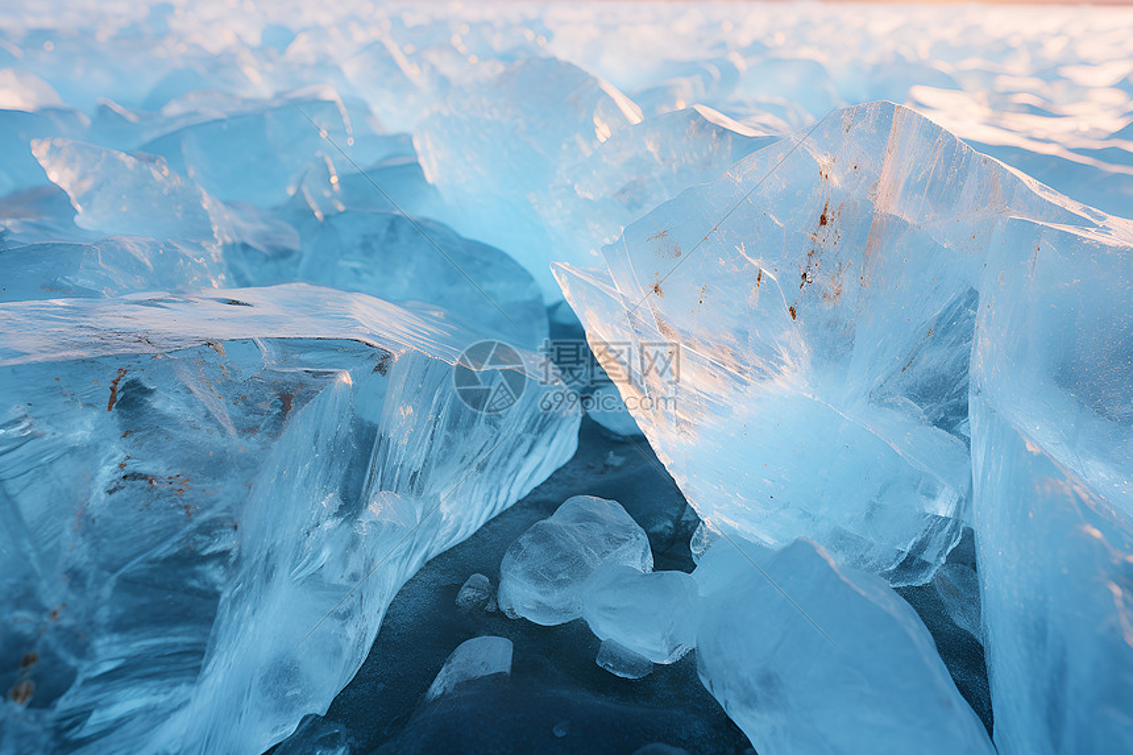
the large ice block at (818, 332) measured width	0.604 m.
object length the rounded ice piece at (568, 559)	0.208 m.
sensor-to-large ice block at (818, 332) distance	0.922 m.
